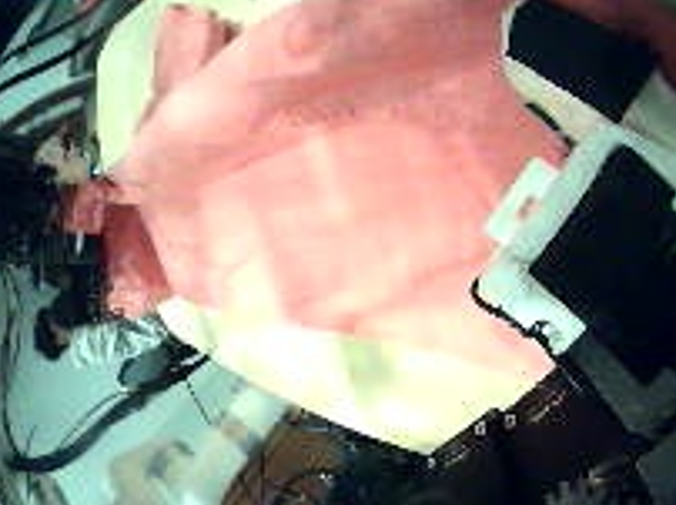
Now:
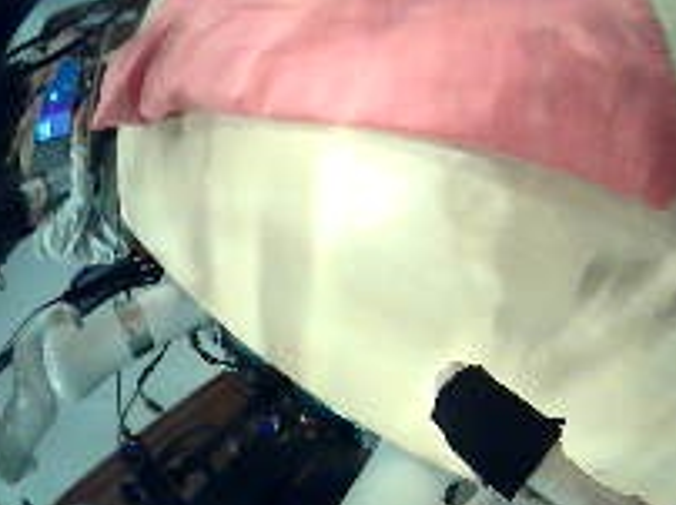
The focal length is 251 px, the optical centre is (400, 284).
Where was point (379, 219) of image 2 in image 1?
[464, 375]
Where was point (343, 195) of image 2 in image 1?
[432, 362]
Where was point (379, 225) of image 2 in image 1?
[464, 378]
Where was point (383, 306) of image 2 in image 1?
[471, 412]
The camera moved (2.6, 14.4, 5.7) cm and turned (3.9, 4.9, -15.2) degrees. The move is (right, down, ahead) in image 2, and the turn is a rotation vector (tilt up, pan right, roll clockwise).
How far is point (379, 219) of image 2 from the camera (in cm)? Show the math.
In image 1: (464, 375)
Lens distortion: small
With the camera's turn undone = (464, 375) rotated by (-3.9, -4.9, 15.2) degrees = (415, 404)
Parallax in y = 404 − 219 = 185 px
Pixels from centre = 404 − 284 = 120 px
Depth = (focal length × move down − pixels from centre × move ahead) / parallax = (251 × 14.4 − 120 × 5.7) / 185 = (3614.4 − 684) / 185 = 2930.4 / 185 = 15.8 cm
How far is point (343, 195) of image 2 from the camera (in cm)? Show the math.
In image 1: (432, 362)
Lens distortion: small
With the camera's turn undone = (432, 362) rotated by (-3.9, -4.9, 15.2) degrees = (387, 384)
Parallax in y = 384 − 195 = 189 px
Pixels from centre = 384 − 284 = 100 px
Depth = (focal length × move down − pixels from centre × move ahead) / parallax = (251 × 14.4 − 100 × 5.7) / 189 = (3614.4 − 570) / 189 = 3044.4 / 189 = 16.1 cm
